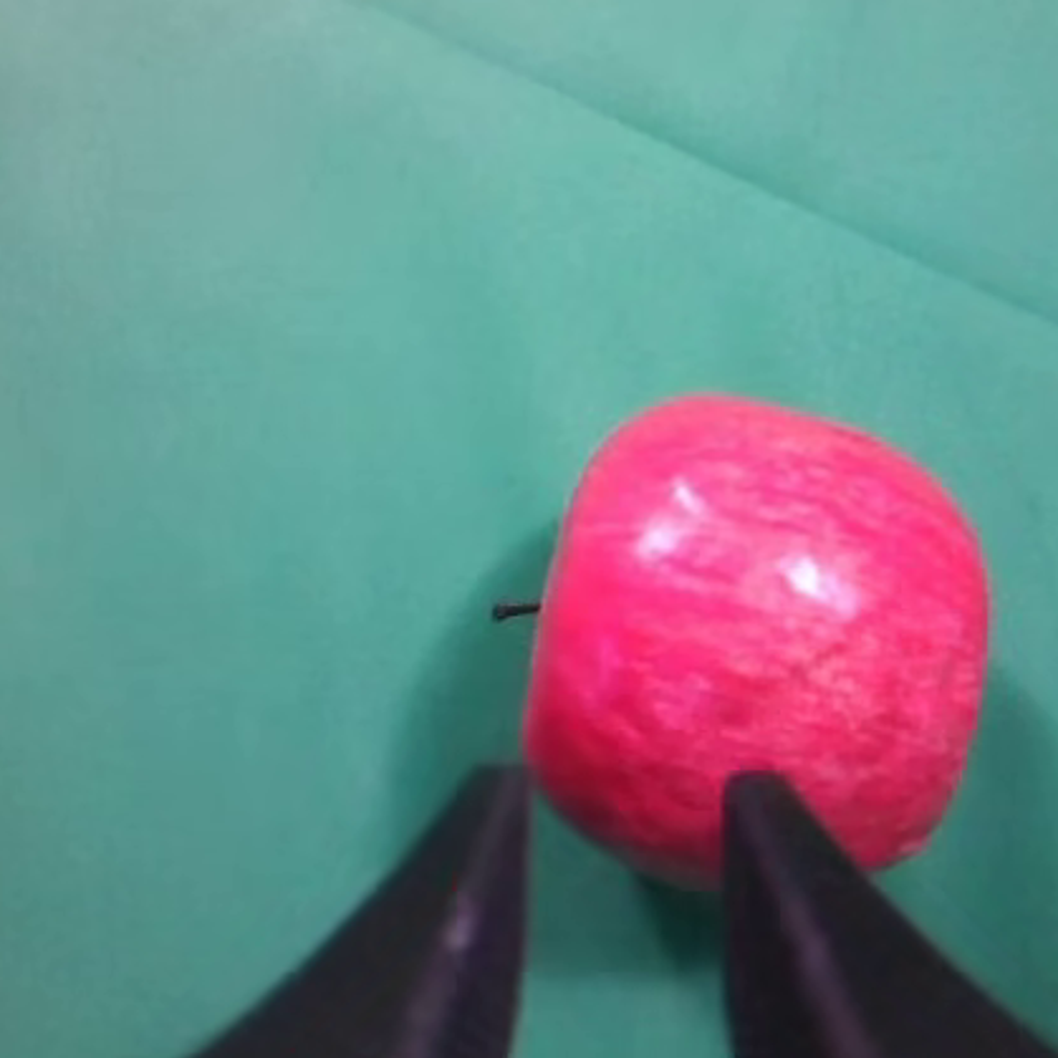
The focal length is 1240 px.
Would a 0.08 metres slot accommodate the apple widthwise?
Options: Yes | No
Yes

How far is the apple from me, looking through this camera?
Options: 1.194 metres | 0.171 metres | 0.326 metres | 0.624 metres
0.171 metres

